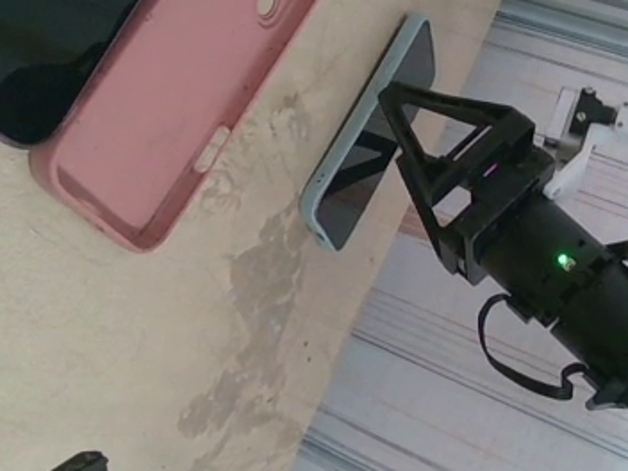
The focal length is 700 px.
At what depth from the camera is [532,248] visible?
370 millimetres

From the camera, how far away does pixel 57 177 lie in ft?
0.75

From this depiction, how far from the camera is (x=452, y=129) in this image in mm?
641

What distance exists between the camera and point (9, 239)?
223mm

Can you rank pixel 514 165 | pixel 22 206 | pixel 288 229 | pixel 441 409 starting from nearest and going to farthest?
pixel 22 206 → pixel 514 165 → pixel 288 229 → pixel 441 409

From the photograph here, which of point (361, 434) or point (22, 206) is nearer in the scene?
point (22, 206)

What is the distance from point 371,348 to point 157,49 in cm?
43.7

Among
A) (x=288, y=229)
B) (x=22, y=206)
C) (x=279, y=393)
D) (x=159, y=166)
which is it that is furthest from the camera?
(x=279, y=393)

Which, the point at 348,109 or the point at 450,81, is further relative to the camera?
the point at 450,81

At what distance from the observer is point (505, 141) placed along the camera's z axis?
1.186 feet

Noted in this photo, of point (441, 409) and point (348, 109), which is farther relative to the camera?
point (441, 409)

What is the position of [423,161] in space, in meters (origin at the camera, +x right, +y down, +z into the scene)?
(0.062, -0.041, 0.384)

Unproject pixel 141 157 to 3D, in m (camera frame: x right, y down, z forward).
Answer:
(-0.062, -0.028, 0.262)

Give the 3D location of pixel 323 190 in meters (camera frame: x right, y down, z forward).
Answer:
(0.006, -0.026, 0.394)

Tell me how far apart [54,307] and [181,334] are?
0.09m

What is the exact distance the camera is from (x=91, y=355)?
0.922 feet

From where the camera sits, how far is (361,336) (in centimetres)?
64.2

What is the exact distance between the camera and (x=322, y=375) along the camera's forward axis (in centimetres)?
54.9

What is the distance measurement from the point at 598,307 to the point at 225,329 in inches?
7.76

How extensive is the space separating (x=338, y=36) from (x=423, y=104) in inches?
2.65

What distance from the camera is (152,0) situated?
0.23 m

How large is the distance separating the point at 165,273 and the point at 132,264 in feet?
0.08

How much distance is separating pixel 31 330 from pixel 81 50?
9.8 centimetres
